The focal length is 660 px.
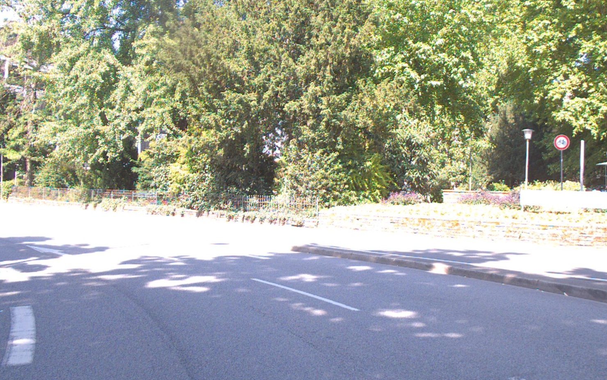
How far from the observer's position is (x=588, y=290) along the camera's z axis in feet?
30.7

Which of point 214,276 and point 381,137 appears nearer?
point 214,276

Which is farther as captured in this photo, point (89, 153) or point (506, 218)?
point (89, 153)

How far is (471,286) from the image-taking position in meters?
10.2

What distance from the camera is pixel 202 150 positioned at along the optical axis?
27987mm

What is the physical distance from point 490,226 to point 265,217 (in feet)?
29.8

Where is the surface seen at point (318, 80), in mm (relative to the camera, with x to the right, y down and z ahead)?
(498, -3601, 22935)

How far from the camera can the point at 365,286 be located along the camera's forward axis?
985 cm

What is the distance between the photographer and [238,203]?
25846 mm

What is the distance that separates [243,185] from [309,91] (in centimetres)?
530

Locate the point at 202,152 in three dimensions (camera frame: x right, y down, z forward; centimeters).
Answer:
(-423, -151, 2780)

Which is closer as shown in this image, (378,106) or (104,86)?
(378,106)

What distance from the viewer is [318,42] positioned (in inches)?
875

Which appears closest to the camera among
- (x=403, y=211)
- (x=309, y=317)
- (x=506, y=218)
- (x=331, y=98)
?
(x=309, y=317)

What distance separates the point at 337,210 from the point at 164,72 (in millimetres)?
8819

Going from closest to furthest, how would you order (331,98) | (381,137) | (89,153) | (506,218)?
1. (506,218)
2. (331,98)
3. (381,137)
4. (89,153)

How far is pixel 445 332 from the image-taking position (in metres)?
6.91

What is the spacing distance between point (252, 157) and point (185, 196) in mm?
4719

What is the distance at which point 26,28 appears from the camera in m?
31.6

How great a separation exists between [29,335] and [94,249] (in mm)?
8411

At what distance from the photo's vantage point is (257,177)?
86.1 ft

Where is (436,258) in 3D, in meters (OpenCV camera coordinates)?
(2.61, 1.29, 13.11)

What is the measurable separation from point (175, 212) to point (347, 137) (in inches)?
350
